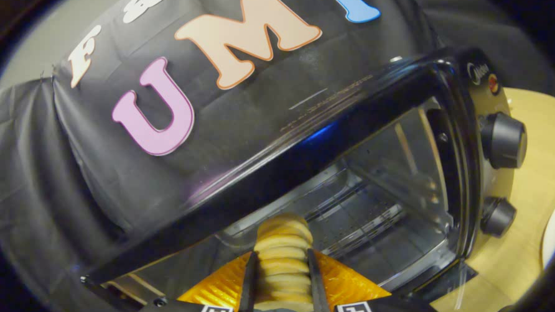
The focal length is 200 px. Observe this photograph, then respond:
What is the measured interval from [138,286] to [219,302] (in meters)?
0.099

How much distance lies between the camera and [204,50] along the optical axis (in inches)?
18.50

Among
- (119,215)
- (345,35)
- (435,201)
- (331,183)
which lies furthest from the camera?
(119,215)

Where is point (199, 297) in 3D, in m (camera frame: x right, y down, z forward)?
(-0.040, 0.078, 0.070)

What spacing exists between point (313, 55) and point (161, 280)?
60.7 cm

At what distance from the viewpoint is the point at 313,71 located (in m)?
0.502

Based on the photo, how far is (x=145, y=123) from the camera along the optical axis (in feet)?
1.791

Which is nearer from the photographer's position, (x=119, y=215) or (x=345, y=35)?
(x=345, y=35)

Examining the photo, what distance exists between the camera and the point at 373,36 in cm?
46.5

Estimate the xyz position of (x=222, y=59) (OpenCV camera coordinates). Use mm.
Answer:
(-150, -304, 481)

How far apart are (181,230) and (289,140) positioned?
0.174 ft

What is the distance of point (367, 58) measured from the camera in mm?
489

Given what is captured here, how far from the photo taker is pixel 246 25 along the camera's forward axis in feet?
1.471

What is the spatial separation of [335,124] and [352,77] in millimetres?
542

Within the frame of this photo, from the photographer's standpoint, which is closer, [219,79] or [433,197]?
[433,197]

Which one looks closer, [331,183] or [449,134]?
[449,134]

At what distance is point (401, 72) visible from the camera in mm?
65

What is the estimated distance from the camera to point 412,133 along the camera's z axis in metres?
0.108

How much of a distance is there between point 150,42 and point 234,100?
0.411 metres

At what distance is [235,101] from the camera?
0.525 metres

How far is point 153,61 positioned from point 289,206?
624 mm

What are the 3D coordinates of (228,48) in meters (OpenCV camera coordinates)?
(-0.134, -0.340, 0.471)

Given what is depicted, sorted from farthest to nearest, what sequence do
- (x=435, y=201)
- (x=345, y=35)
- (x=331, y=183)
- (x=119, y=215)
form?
(x=119, y=215), (x=345, y=35), (x=331, y=183), (x=435, y=201)
